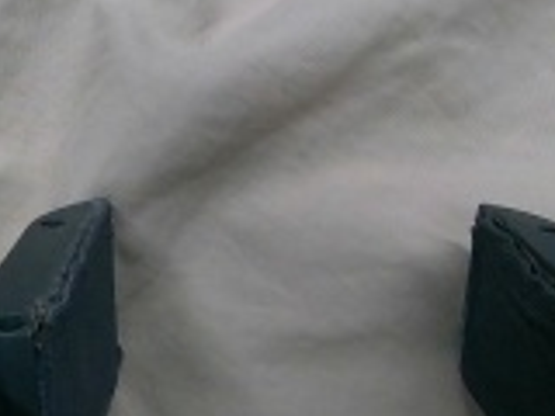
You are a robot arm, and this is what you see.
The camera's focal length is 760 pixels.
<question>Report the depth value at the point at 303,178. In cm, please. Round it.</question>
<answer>11</answer>
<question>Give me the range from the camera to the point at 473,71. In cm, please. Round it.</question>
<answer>12</answer>
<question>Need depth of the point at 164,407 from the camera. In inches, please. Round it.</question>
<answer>4</answer>
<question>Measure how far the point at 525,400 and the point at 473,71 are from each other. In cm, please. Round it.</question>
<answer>6</answer>
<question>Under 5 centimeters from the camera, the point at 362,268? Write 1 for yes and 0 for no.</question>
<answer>0</answer>
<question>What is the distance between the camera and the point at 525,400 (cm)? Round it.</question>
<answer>8</answer>
